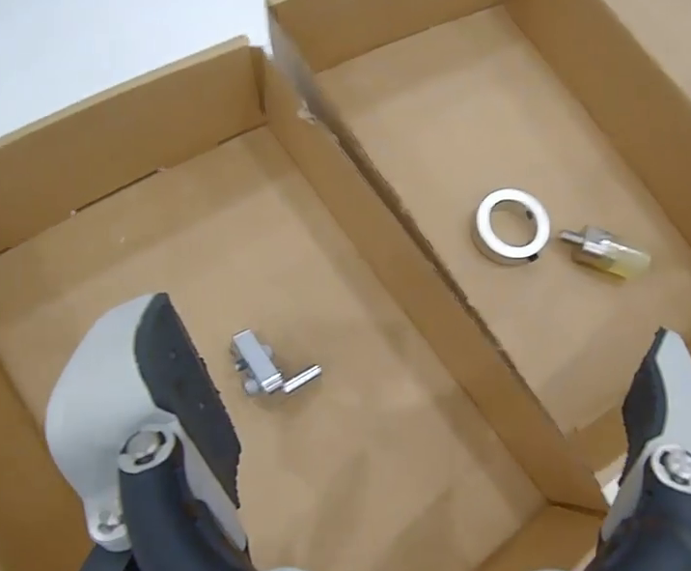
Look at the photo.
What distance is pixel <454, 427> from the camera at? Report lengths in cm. 26.6 cm
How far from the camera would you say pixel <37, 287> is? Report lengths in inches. 11.3 in
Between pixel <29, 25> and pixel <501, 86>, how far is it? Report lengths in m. 0.352 m
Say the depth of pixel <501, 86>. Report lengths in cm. 35.1 cm
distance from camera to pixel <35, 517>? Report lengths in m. 0.214 m
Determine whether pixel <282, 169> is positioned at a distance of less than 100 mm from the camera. No
